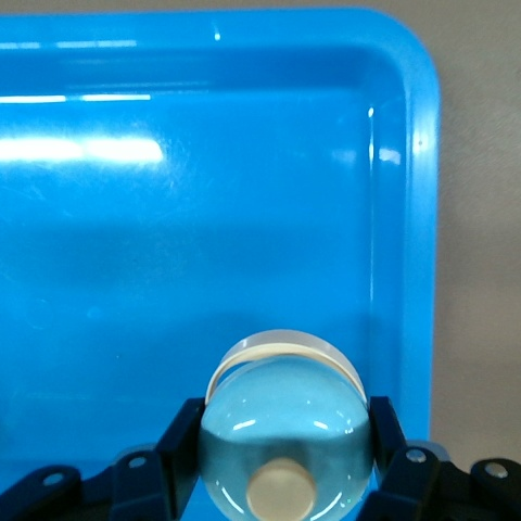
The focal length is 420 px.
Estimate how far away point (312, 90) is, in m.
0.194
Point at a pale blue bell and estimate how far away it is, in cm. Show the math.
Location: (287, 434)
Edge pixels: (201, 425), (370, 425)
Apparent span = 370 - 201 = 169 px
Actual span ≈ 5.2 cm
Depth = focal length × actual span / apparent span = 420 × 5.2 / 169 = 12.9 cm
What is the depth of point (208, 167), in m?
0.202
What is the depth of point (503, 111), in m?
0.197
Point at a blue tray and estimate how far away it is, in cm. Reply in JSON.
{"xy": [291, 164], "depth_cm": 20.0}
